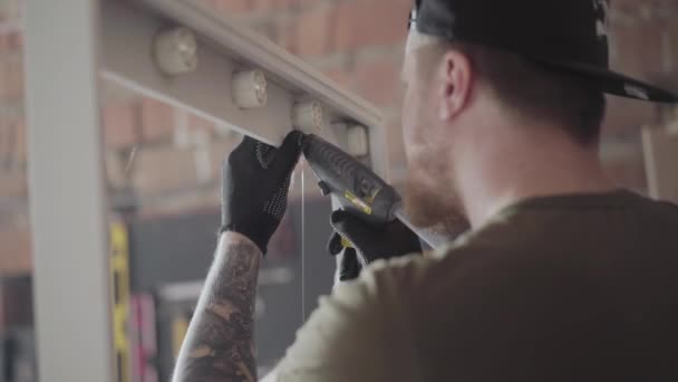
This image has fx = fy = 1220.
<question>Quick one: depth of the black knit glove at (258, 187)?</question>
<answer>153.6 cm</answer>
